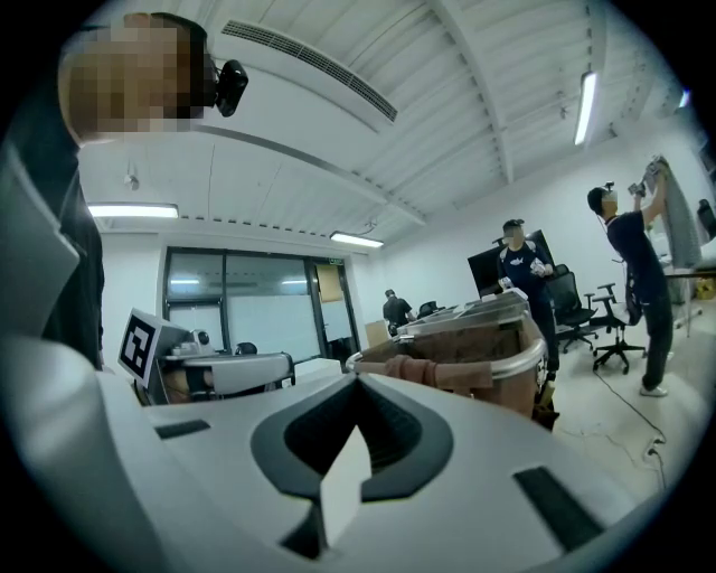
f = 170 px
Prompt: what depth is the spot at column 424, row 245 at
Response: The distance from the camera to the spot at column 424, row 245 is 351.1 cm.

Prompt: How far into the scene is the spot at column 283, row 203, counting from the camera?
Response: The camera is separated from the spot at column 283, row 203 by 225.4 cm.

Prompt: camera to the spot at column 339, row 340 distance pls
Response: In this image, the depth of the spot at column 339, row 340 is roughly 370.8 cm.

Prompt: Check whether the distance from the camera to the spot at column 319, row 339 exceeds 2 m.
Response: Yes.

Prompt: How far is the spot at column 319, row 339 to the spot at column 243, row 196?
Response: Measured in 3D, the distance from the spot at column 319, row 339 to the spot at column 243, row 196 is 294.5 cm.

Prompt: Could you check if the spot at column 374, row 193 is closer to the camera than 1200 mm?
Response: No.

